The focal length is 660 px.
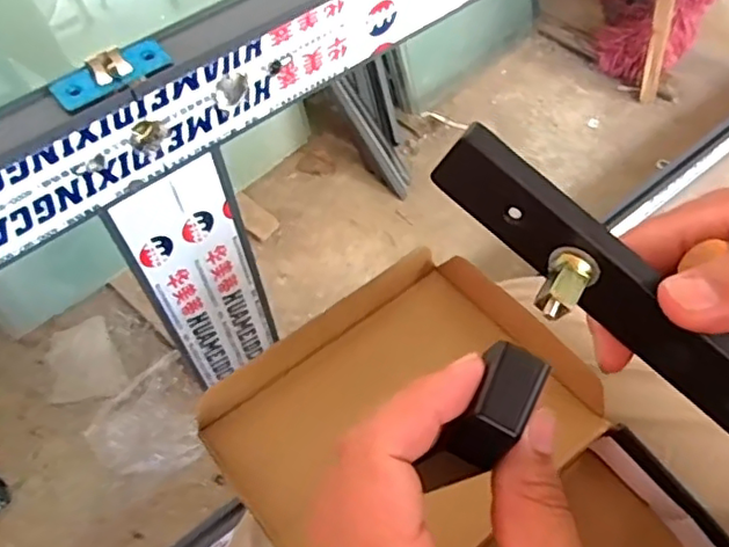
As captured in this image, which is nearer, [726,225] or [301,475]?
[726,225]

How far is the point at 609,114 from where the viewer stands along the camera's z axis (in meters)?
1.25

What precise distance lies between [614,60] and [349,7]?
1058 mm

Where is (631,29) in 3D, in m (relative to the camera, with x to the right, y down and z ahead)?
(0.507, -0.464, 1.260)

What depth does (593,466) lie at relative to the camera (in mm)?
396

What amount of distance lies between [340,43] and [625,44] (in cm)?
104.8

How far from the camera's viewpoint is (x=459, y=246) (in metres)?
1.12

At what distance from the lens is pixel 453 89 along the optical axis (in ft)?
4.23

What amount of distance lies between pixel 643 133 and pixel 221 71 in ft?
3.52

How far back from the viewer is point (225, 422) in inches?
14.59

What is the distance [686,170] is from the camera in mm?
1129

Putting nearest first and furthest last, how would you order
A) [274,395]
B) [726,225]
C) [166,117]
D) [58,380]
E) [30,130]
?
[726,225], [30,130], [166,117], [274,395], [58,380]

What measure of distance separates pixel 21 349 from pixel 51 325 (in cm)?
5.6

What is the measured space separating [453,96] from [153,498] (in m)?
0.88

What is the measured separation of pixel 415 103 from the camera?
1.25 meters

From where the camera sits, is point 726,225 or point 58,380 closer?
point 726,225

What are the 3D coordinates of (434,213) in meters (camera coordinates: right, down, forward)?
(0.120, -0.103, 1.145)

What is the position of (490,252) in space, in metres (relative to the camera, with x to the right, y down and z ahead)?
(0.209, -0.035, 1.095)

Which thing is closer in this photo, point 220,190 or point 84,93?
point 84,93

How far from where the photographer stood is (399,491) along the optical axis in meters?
0.20

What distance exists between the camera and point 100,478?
2.999 feet

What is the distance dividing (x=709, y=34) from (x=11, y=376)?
1480 millimetres

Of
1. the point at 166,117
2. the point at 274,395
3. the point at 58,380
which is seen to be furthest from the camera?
the point at 58,380
